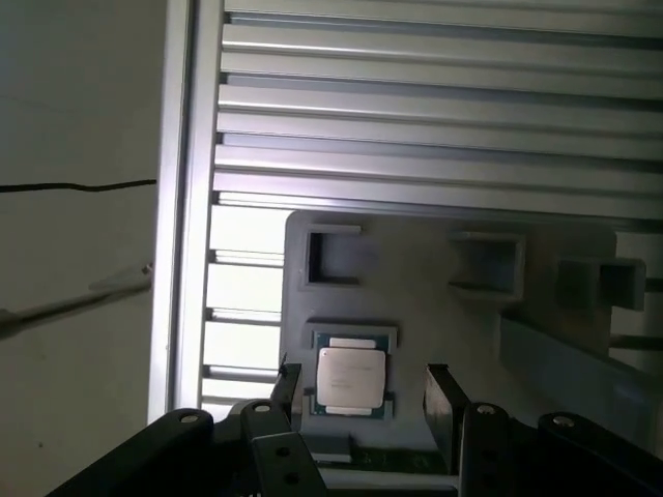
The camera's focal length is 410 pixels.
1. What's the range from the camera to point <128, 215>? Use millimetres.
Approx. 1105 mm.
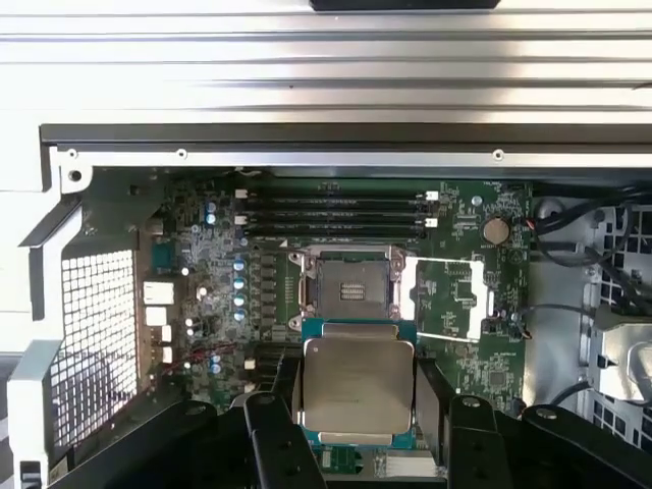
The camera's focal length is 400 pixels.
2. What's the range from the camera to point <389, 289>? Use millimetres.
Approx. 327 mm.
